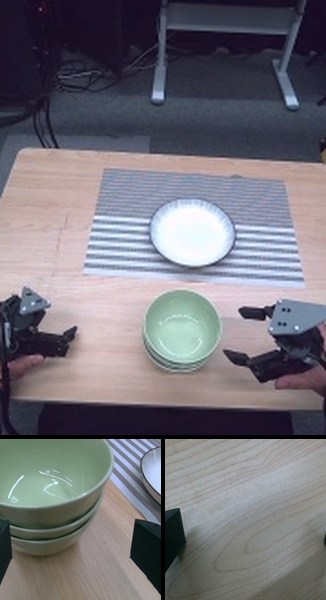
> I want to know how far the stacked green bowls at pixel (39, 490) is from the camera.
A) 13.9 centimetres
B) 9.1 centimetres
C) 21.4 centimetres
C
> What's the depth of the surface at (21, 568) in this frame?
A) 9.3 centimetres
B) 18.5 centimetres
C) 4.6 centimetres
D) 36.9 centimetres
B
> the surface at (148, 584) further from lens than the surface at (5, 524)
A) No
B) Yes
B
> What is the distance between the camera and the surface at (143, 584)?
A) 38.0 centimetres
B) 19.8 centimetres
B
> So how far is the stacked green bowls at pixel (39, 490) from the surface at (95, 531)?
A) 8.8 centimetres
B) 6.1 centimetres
A
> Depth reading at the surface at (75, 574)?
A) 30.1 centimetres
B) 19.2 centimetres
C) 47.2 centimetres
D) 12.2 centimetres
B
